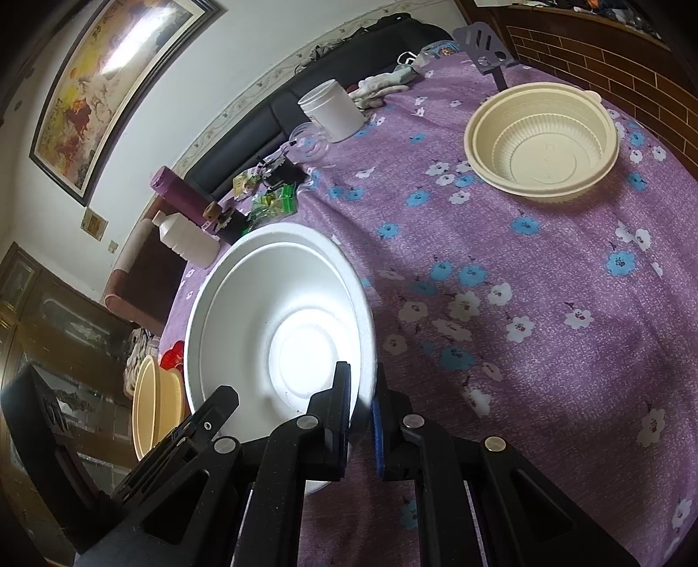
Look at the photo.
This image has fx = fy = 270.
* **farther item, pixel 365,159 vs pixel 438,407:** pixel 365,159
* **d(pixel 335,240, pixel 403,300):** 13.5 cm
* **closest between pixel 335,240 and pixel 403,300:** pixel 403,300
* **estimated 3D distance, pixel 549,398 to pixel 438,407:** 7.3 cm
